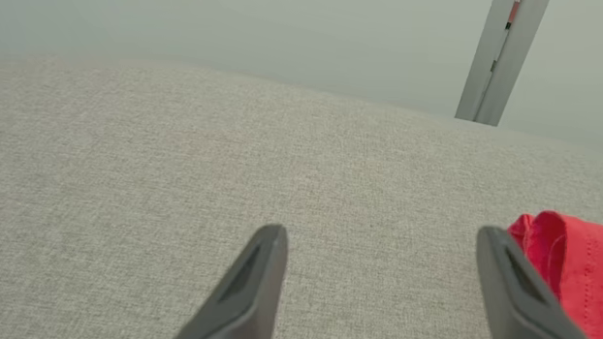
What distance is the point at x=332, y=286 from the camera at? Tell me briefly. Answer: In camera coordinates, the point at x=332, y=286 has a depth of 9.1 in.
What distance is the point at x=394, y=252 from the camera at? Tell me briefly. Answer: In camera coordinates, the point at x=394, y=252 has a depth of 10.1 in.
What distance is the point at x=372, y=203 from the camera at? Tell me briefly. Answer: In camera coordinates, the point at x=372, y=203 has a depth of 11.5 in.
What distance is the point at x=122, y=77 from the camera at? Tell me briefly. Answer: In camera coordinates, the point at x=122, y=77 has a depth of 16.7 in.
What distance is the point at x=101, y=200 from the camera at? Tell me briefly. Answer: In camera coordinates, the point at x=101, y=200 has a depth of 10.6 in.
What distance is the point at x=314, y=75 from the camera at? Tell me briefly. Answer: In camera coordinates, the point at x=314, y=75 has a depth of 29.3 in.
